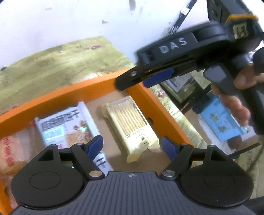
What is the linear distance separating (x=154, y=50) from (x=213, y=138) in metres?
1.65

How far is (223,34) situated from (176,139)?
211 millimetres

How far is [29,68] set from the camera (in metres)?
0.24

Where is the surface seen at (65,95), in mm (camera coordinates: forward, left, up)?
(209, 124, 25)

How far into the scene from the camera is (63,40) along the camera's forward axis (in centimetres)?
34.4

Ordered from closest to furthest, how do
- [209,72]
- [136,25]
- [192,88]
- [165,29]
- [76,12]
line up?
[209,72] → [76,12] → [136,25] → [165,29] → [192,88]

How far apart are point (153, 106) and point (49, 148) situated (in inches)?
8.56

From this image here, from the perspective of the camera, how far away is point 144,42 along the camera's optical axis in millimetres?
674

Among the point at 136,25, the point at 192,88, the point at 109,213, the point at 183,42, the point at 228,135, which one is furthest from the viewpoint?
the point at 228,135

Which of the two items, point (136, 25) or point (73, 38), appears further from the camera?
point (136, 25)

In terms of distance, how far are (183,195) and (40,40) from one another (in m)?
0.48

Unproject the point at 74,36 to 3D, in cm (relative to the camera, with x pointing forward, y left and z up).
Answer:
(36.8, 21.5, 26.7)

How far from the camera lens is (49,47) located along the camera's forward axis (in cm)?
31.3

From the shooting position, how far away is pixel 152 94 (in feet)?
0.87

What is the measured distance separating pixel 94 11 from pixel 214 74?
438mm

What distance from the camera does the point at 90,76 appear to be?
0.960ft

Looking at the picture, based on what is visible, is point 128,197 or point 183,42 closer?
point 128,197

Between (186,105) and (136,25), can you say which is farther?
(186,105)

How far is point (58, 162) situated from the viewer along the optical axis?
65 mm

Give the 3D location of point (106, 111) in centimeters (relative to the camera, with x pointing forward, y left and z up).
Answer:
(24.2, 5.2, -0.6)

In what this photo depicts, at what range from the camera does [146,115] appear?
0.28 meters

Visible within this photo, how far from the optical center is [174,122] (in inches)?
9.50

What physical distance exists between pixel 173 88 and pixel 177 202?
36.28 inches
